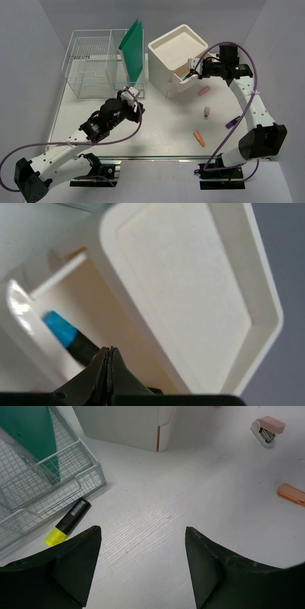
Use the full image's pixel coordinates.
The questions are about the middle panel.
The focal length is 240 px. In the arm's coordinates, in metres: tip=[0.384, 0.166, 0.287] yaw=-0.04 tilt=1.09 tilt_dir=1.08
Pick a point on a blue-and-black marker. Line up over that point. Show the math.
Blue-and-black marker: at (66, 334)
Where the gripper would land: (1, 342)
Gap right in the picture ≈ 0.020 m
Gap up in the picture ≈ 0.013 m
Picture right, in the arm's axes = (cos(yaw), sin(yaw)) = (cos(-0.04), sin(-0.04)) = (0.999, -0.040)
Picture up, in the arm's axes = (-sin(yaw), cos(yaw)) = (0.040, 0.999)
Move = gap right * picture right + gap up * picture up = 0.020 * (0.999, -0.040) + 0.013 * (0.040, 0.999) = (0.021, 0.012) m
New position = tip + move = (0.384, 0.166) + (0.021, 0.012) = (0.405, 0.178) m
Length of the move = sqrt(0.021^2 + 0.012^2) = 0.024 m
Already lined up (within 0.02 m)? 0.024 >= 0.02, so no
